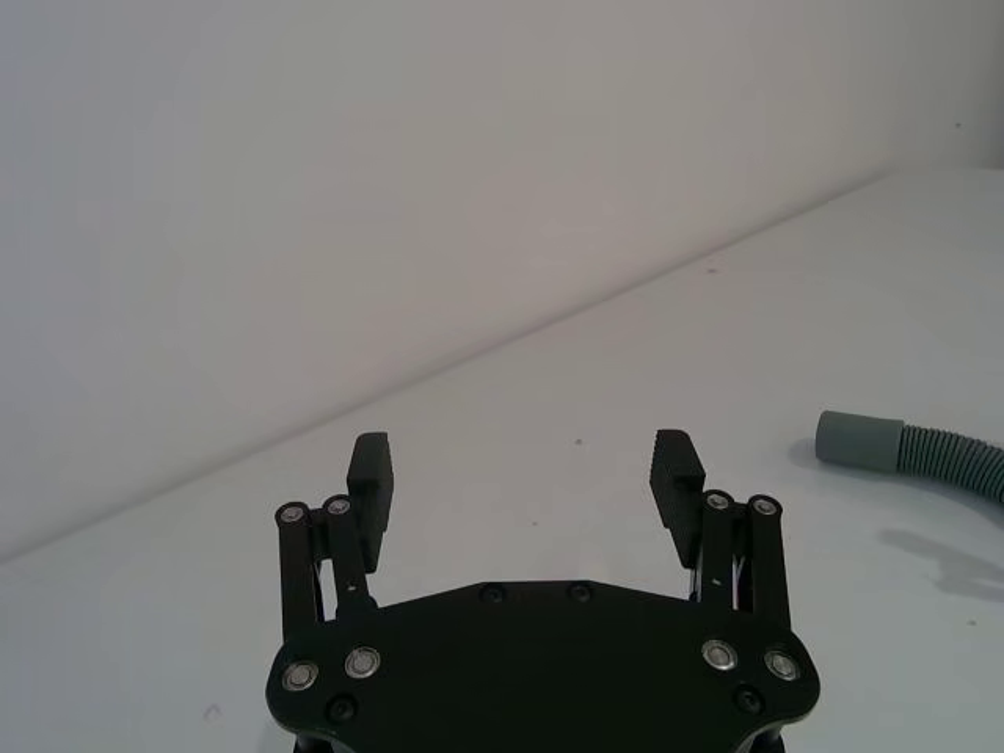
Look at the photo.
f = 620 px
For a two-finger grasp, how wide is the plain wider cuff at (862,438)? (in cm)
3.0

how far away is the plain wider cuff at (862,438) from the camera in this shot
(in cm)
34.7

